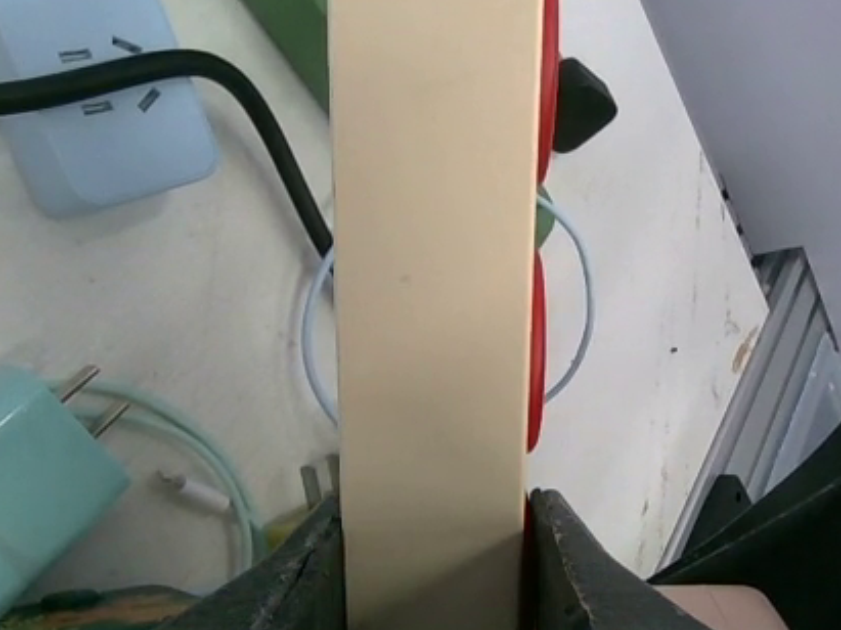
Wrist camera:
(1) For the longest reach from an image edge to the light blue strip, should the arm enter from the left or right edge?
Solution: Right.
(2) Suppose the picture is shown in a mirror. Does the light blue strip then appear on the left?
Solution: No.
